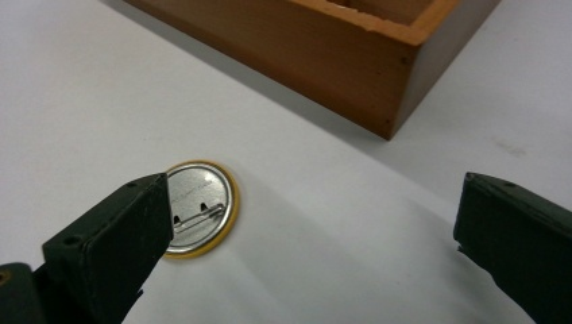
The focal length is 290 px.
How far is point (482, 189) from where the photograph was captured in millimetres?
74

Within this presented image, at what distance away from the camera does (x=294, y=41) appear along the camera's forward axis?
0.393ft

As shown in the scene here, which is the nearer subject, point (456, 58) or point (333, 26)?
point (333, 26)

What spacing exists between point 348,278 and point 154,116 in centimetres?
12.5

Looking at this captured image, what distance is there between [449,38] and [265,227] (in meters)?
0.101

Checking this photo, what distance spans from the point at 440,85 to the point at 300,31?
2.92 inches

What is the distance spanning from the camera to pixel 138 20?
20.6 cm

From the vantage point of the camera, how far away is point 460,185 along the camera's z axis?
0.113 metres

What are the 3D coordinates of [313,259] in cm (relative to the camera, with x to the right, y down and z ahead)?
(1.1, 3.6, 10.7)

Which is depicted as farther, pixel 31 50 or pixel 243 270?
pixel 31 50

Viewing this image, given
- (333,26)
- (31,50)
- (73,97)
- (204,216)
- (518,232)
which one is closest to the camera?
(518,232)

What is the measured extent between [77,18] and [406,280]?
0.278 m

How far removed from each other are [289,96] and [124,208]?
0.102 meters

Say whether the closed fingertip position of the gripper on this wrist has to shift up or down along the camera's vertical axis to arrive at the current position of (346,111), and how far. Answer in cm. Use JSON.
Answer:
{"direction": "up", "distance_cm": 3.2}

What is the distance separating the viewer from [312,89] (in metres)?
0.139

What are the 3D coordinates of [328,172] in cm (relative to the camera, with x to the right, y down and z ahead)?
(1.9, 0.4, 12.4)

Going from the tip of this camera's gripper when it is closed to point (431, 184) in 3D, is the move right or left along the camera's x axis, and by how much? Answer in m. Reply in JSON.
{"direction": "right", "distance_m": 0.049}

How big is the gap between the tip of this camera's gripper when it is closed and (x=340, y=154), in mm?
25

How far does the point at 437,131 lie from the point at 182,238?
116mm

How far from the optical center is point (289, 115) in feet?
0.469

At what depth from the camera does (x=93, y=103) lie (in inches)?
6.69

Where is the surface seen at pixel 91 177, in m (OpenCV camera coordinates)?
(-0.095, 0.007, 0.143)

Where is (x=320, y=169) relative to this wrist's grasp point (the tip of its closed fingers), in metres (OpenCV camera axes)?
(0.006, -0.005, 0.013)

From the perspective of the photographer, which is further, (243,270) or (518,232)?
(243,270)

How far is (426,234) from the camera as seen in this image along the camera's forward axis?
10.6 cm

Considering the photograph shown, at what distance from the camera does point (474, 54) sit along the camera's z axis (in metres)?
0.145

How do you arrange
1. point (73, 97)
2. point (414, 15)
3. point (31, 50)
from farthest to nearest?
point (31, 50)
point (73, 97)
point (414, 15)
